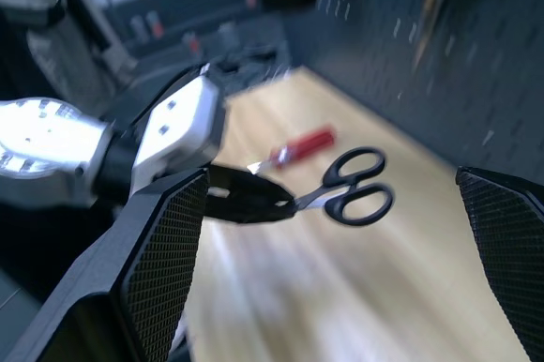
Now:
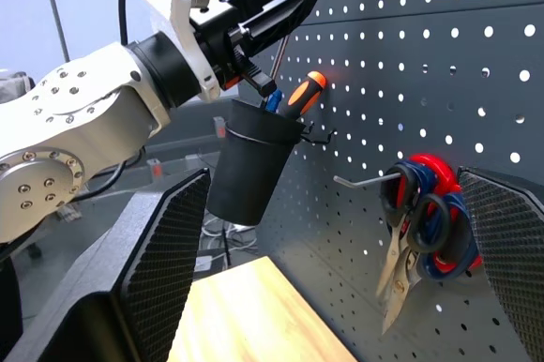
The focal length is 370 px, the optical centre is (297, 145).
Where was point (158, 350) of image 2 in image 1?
on the gripper
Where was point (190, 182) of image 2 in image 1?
on the gripper
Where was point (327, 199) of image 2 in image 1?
out of view
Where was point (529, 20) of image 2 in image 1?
out of view
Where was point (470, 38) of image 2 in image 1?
out of view
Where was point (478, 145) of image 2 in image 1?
out of view
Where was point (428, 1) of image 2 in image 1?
out of view
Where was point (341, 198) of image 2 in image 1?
out of view
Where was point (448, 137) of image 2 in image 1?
out of view
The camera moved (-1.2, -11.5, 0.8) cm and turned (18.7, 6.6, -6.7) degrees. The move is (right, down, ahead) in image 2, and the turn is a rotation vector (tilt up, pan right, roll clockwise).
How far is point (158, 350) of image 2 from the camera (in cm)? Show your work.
In image 1: it moves with the camera, so can't triangulate
Depth ≈ 6.9 cm
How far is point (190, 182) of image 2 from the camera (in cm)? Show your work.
In image 1: it moves with the camera, so can't triangulate
Depth ≈ 9.1 cm
